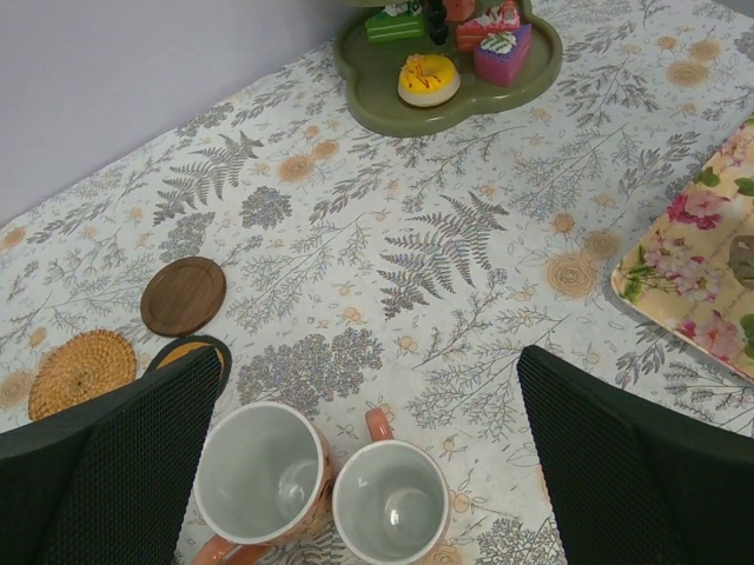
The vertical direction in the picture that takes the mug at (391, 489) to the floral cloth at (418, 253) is up.
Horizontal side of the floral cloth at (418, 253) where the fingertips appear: left
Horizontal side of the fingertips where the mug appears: right
